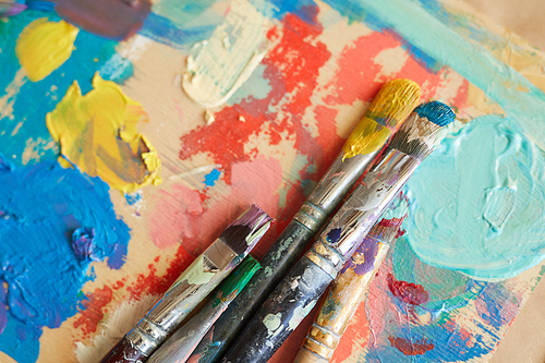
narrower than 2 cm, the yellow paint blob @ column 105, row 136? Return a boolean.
False
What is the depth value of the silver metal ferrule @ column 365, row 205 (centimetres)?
Approximately 18.0 cm.
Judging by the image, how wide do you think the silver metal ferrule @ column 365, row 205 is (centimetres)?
Approximately 1.5 cm.
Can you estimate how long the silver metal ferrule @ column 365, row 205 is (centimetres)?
Approximately 6.2 cm.
